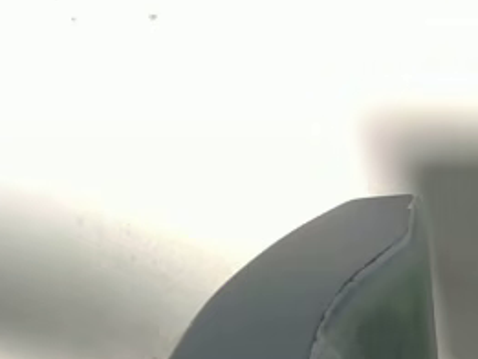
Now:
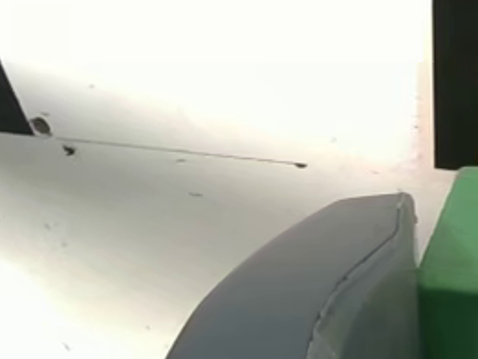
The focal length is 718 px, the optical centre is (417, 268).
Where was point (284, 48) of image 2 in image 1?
out of view
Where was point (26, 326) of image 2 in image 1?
out of view
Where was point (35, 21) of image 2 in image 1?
out of view
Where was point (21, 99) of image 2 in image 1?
out of view
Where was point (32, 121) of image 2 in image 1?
out of view
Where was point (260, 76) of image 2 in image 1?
out of view
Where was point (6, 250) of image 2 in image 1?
out of view
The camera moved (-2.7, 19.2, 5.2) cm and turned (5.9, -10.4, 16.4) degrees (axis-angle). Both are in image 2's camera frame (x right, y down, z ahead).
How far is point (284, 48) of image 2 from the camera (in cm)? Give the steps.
Same point in image 1: out of view, so can't triangulate
Estimated depth ≈ 24.3 cm
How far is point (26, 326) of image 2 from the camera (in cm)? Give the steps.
Same point in image 1: out of view, so can't triangulate
Estimated depth ≈ 38.9 cm
